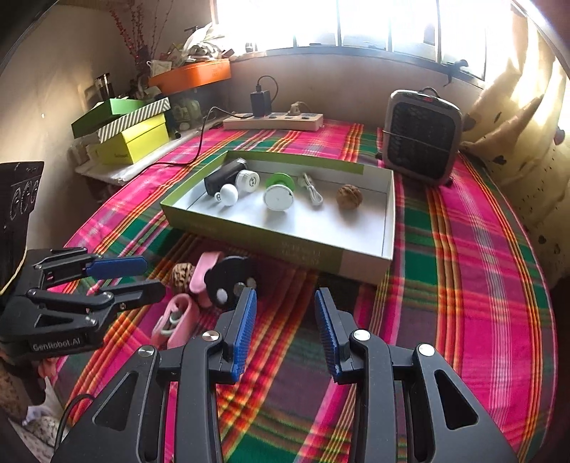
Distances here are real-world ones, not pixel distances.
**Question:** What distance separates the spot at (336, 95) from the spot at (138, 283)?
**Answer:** 63.3 cm.

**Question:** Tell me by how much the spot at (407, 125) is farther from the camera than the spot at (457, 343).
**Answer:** 11.8 cm.

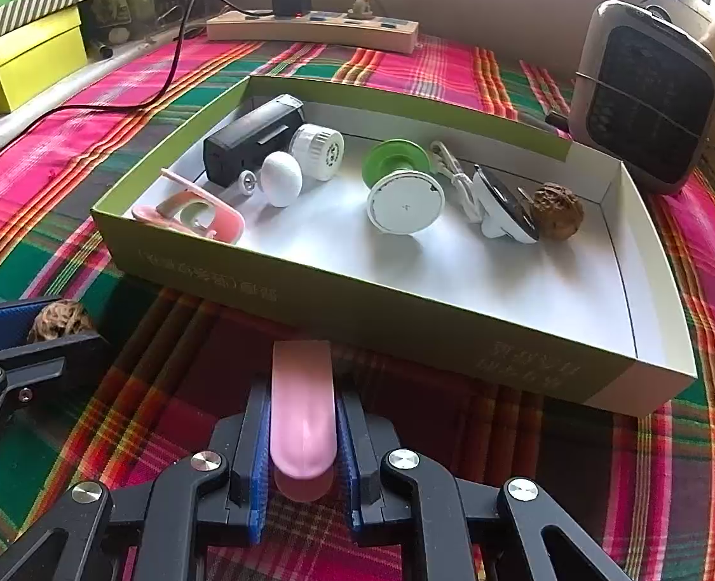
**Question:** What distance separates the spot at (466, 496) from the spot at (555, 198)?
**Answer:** 15.5 cm.

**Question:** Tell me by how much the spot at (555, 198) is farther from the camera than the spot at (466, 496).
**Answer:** 10.2 cm.

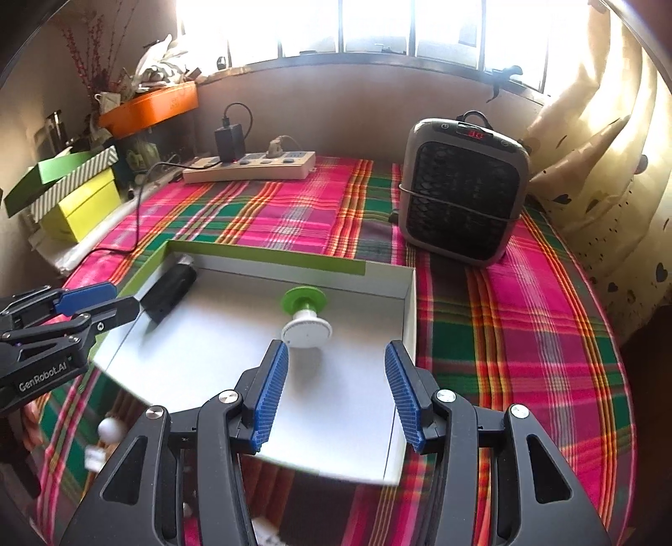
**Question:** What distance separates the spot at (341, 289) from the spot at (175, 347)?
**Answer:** 14.9 cm.

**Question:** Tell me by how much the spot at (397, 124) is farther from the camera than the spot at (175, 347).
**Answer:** 25.1 cm.

